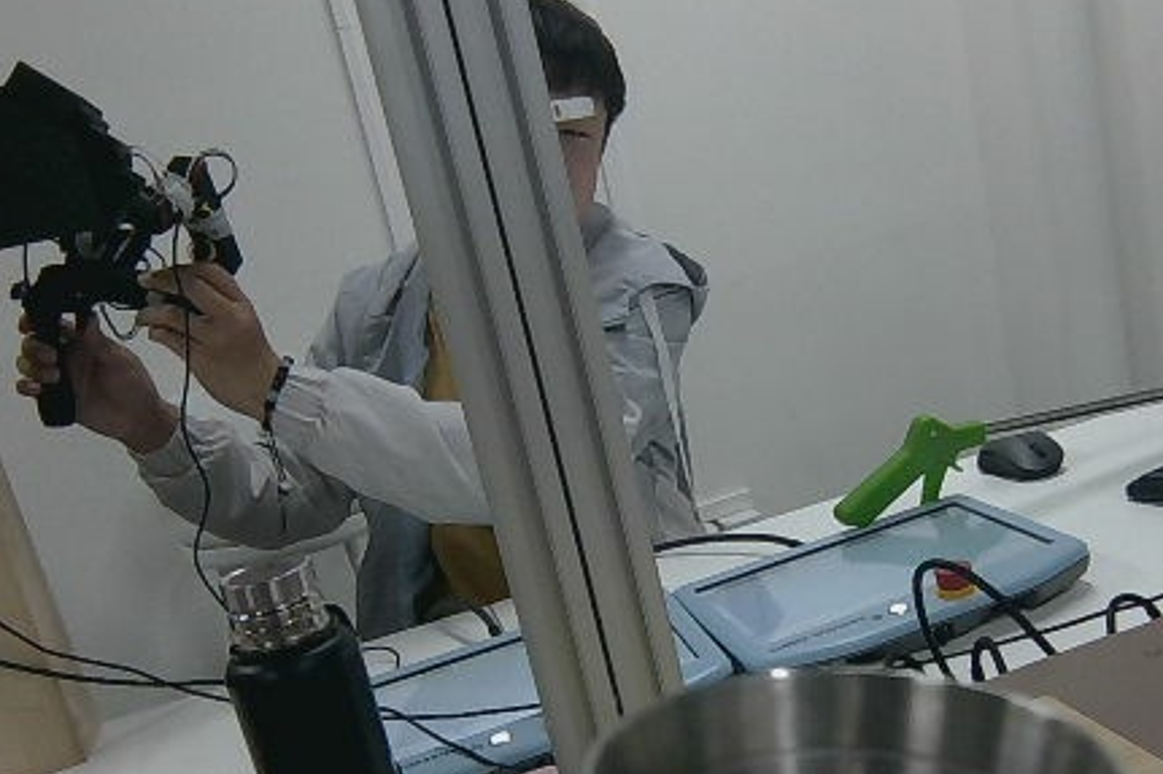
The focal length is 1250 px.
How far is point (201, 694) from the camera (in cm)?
118.4
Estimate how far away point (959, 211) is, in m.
2.725
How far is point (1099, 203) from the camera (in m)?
2.487
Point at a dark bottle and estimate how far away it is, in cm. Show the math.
Position in the image: (295, 670)
Endpoints: (252, 751), (377, 709)
Size in the image = √((377 − 252)² + (751 − 709)²) = 132 px
Actual size ≈ 6.7 cm
Distance from the camera = focal length × actual size / size in the image = 1250 × 6.7 / 132 = 63.4 cm
